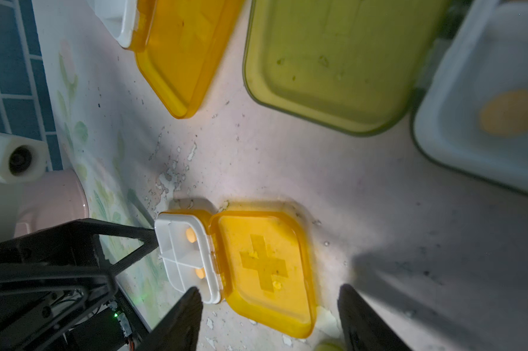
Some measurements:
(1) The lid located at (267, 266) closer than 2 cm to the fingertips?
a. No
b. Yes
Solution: a
